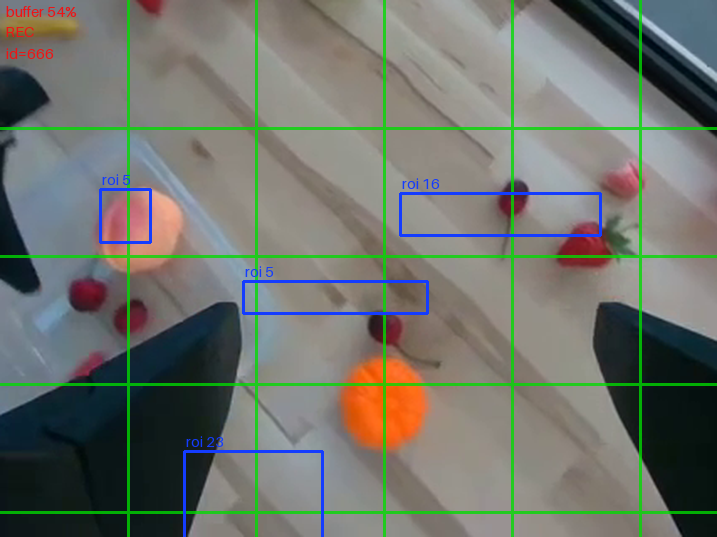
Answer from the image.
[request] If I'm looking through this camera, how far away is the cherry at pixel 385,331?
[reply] 342 mm.
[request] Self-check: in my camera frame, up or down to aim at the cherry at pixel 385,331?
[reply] Down from the camera's view.
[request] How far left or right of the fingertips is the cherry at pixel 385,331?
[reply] Estimate: 9 mm left.
